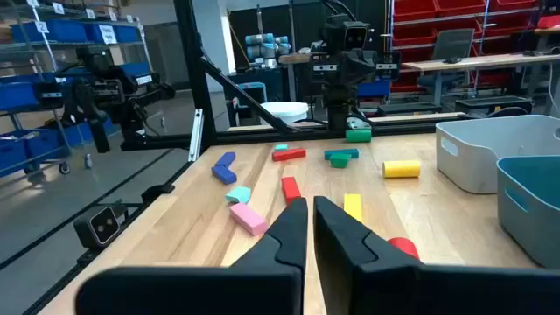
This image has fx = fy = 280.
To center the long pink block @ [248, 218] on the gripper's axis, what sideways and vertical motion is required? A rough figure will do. Move 6 cm to the left and 17 cm down.
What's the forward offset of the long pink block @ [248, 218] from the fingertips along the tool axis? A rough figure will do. Around 26 cm to go.
